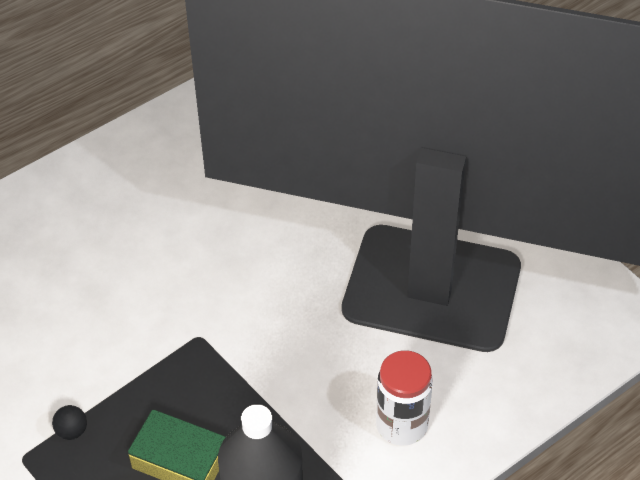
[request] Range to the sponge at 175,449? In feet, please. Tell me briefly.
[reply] It's about 5.5 feet away.
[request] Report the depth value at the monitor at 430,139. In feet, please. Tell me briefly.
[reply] It's about 5.4 feet away.
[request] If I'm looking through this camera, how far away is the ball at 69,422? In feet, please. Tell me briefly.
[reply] Somewhere near 5.5 feet.
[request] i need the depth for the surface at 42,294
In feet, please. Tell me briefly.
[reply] Maybe 6.1 feet.
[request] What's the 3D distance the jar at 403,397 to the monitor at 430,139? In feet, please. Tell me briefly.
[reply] Straight line: 1.0 feet.
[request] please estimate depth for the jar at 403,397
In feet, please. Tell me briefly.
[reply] 5.3 feet, roughly.
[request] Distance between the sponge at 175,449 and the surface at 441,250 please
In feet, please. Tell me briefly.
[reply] About 1.4 feet.
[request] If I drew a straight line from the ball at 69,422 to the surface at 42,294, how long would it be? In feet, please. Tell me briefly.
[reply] About 0.8 feet.
